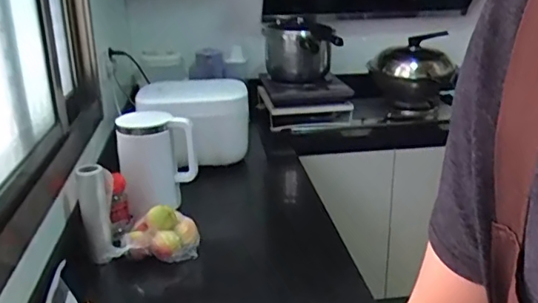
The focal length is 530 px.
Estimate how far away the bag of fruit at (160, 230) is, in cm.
108.1
